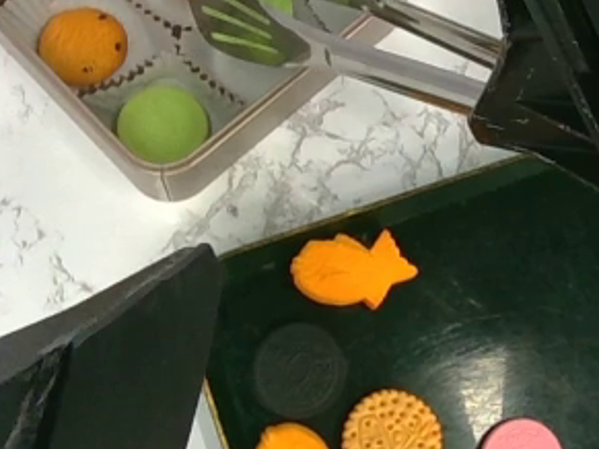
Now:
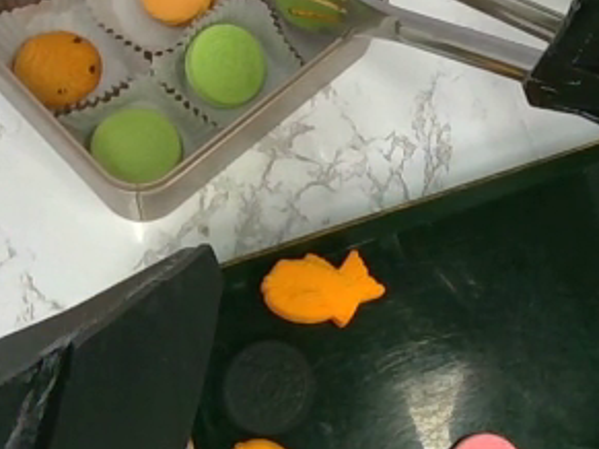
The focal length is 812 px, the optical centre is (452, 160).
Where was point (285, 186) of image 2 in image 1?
[315, 164]
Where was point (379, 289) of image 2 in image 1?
[412, 270]
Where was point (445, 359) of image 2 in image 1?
[480, 342]
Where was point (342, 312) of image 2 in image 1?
[374, 293]
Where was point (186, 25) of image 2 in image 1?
hidden
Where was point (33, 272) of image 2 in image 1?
[62, 254]
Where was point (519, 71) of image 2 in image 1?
moved
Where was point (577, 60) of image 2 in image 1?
moved
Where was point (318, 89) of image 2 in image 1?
hidden
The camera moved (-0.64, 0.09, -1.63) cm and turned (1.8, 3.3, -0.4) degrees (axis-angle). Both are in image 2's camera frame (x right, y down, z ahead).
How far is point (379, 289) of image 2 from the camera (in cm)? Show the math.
In image 1: (412, 270)
Lens distortion: small
Without the rotation = (412, 270) rotated by (-1.8, -3.3, 0.4) degrees = (364, 296)
Parallax in x = 364 - 379 = -15 px
Pixels from centre = 364 - 452 = -88 px
Depth = (focal length * move right - pixels from centre * move ahead) / parallax = (812 * (-0.64) - (-88) * (-1.63)) / (-15) = (-519.68 - 143.44) / (-15) = -663.12 / (-15) = 44.2 cm
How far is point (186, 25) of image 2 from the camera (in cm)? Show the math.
In image 1: hidden, so can't triangulate
Depth: about 44.6 cm
